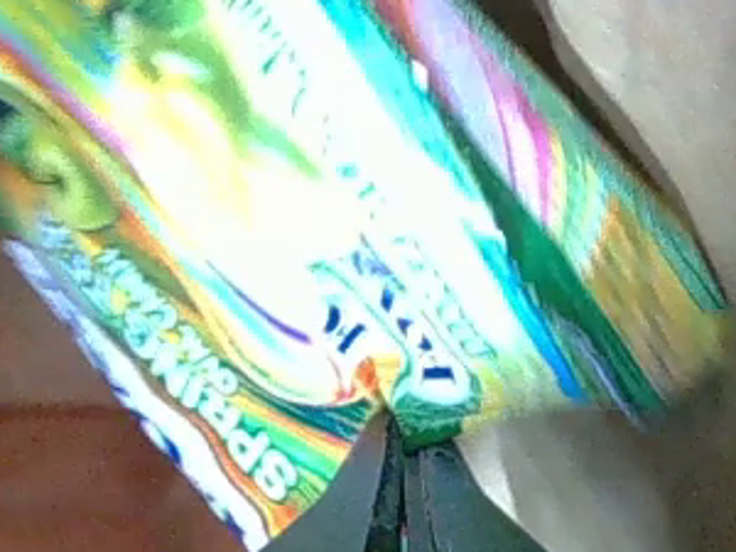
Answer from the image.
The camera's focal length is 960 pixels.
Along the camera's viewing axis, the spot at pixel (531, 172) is 119 millimeters out.
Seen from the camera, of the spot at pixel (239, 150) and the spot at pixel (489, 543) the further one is the spot at pixel (239, 150).
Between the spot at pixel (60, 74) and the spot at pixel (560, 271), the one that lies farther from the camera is the spot at pixel (60, 74).
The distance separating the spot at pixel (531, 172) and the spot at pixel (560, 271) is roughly 13 millimeters.
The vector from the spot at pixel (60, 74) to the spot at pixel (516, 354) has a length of 84 millimeters.
